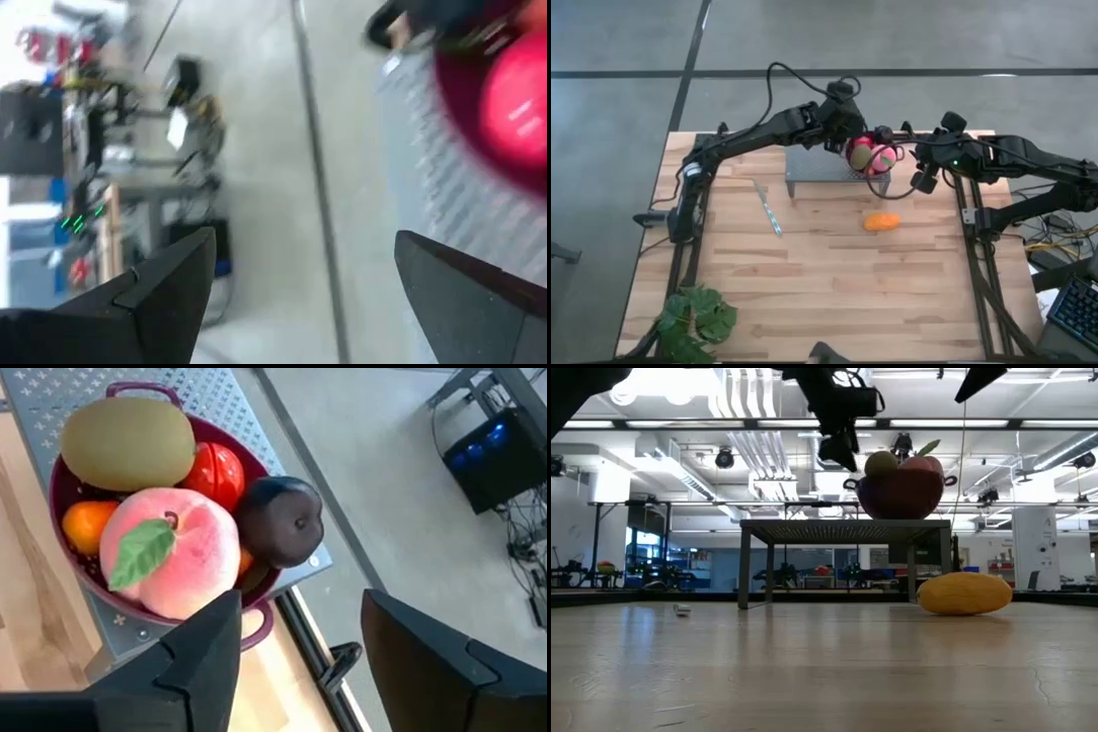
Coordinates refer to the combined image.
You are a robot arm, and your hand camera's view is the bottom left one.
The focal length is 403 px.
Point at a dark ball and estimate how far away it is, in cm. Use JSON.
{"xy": [281, 521], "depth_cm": 23.0}
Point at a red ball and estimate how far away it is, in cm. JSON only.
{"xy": [213, 473], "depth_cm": 26.6}
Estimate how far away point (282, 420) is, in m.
1.997
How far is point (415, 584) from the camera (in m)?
1.983
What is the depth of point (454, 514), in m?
2.430
